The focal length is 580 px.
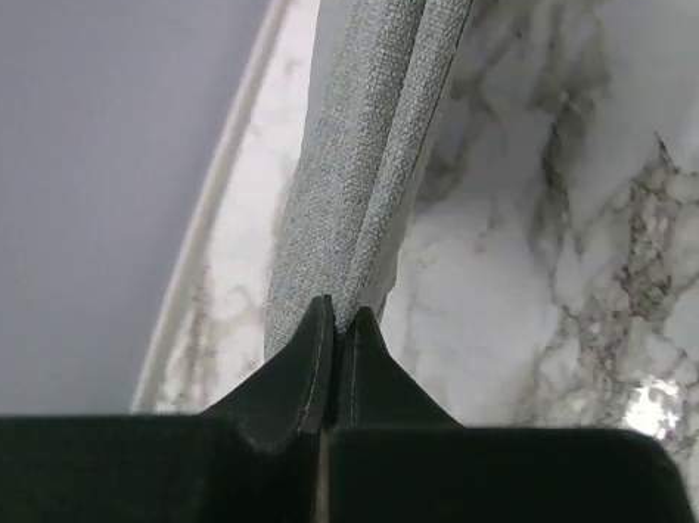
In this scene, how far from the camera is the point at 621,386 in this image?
0.944 feet

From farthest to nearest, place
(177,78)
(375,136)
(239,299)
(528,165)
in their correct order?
(239,299) → (177,78) → (528,165) → (375,136)

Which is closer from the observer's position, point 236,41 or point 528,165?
point 528,165

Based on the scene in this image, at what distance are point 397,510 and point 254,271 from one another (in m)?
0.418

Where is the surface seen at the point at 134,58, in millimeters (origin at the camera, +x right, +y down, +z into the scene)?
(-143, -136, 385)

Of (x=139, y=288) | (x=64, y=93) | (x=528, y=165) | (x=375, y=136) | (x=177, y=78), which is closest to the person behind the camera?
(x=375, y=136)

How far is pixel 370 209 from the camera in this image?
141 millimetres

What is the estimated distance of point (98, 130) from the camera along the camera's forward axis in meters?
0.391

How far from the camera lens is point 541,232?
31.3cm

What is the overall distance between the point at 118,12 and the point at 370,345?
34.0 centimetres

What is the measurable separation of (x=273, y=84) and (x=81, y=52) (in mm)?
133

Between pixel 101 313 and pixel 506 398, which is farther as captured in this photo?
pixel 101 313

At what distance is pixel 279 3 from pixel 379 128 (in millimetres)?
344

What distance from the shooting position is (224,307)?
461 millimetres

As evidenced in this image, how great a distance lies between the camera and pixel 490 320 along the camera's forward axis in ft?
1.083

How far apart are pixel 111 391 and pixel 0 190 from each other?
0.217 metres

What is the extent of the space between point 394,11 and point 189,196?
1.230 ft

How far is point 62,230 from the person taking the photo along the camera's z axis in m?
0.406

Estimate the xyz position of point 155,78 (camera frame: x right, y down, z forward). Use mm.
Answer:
(-135, -128, 405)

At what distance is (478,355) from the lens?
0.334 metres

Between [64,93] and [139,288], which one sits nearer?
[64,93]

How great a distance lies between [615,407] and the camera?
0.289 metres

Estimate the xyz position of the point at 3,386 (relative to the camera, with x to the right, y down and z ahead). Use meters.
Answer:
(-0.251, 0.091, 0.429)
